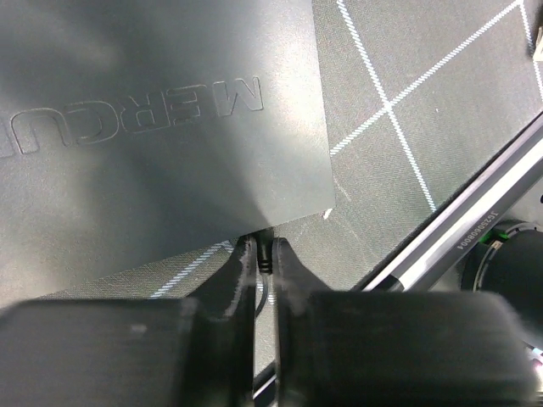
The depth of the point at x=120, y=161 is 10.1 centimetres.
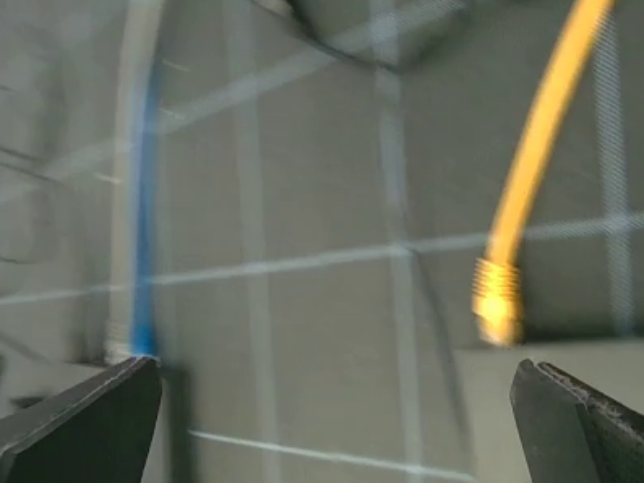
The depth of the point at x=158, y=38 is 44.9 centimetres.
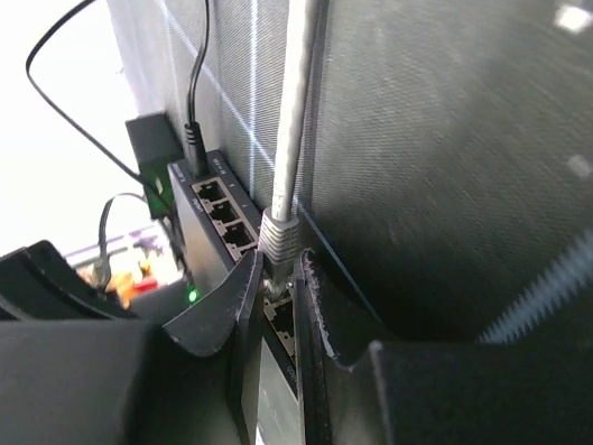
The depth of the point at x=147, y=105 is 37.9 centimetres.
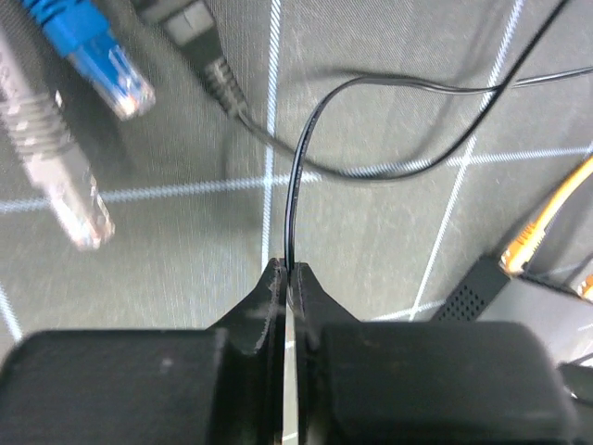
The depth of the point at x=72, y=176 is 10.3 centimetres.
